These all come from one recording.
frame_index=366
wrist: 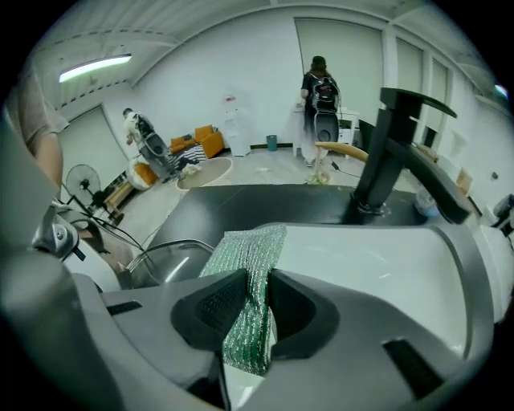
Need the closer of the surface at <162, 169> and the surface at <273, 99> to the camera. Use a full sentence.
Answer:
The nearer to the camera, of the surface at <162, 169> and the surface at <273, 99>, is the surface at <273, 99>.
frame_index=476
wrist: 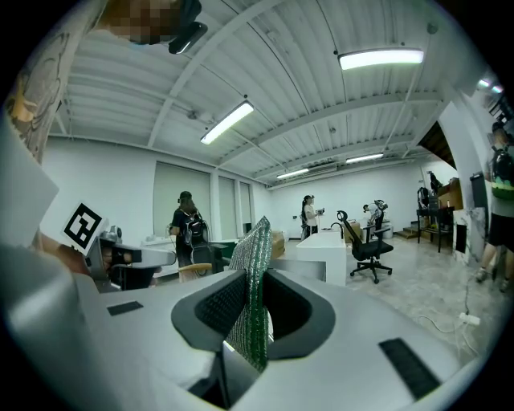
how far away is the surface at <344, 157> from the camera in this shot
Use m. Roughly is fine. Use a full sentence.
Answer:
The distance between the lens and the surface at <344, 157> is 3.5 metres.
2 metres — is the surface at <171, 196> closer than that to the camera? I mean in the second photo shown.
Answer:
No
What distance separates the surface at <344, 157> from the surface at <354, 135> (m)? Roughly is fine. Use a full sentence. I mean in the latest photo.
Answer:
From the surface at <344, 157> to the surface at <354, 135> it is 1.1 metres.
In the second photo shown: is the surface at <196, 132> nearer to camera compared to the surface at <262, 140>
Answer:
Yes
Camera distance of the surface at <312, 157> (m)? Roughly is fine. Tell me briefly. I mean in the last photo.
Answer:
The surface at <312, 157> sits 3.5 metres from the camera.
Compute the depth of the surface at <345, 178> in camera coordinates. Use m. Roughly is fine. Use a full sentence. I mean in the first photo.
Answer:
Relative to the camera, the surface at <345, 178> sits at a depth of 1.5 metres.
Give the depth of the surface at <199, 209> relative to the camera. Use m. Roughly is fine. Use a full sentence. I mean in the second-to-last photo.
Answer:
From where the picture was taken, the surface at <199, 209> is about 0.2 metres away.
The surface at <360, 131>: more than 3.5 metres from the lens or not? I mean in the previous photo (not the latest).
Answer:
No
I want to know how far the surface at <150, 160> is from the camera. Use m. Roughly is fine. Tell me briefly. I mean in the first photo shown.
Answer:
The surface at <150, 160> is at a depth of 1.9 metres.
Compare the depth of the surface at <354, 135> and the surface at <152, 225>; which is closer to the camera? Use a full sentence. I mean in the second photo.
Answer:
Of the surface at <354, 135> and the surface at <152, 225>, the lower depth value goes to the surface at <152, 225>.
